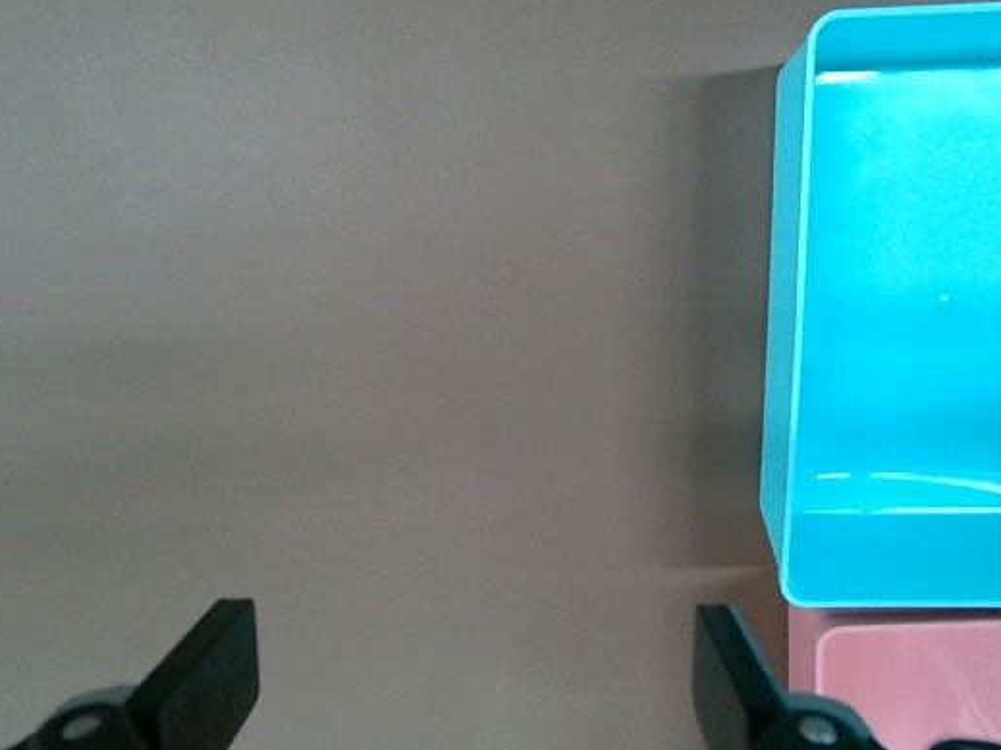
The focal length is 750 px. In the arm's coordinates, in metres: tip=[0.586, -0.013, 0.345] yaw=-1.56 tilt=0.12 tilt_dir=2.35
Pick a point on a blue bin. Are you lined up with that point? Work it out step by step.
Blue bin: pixel (953, 428)
Where the gripper would land: (552, 339)
Offset right in the picture ≈ 0.267 m
Offset up in the picture ≈ -0.062 m
Picture right, in the arm's axes = (cos(yaw), sin(yaw)) = (cos(-1.56), sin(-1.56)) = (0.011, -1.000)
Picture up, in the arm's axes = (-sin(yaw), cos(yaw)) = (1.000, 0.011)
Move = offset right · picture right + offset up · picture up = 0.267 · (0.011, -1.000) + (-0.062) · (1.000, 0.011) = (-0.059, -0.268) m
Goal = tip + move = (0.586, -0.013) + (-0.059, -0.268) = (0.527, -0.281) m
Length of the move = √((-0.059)² + (-0.268)²) = 0.274 m
Lined up (within 0.02 m)? 0.274 ≥ 0.02, so no
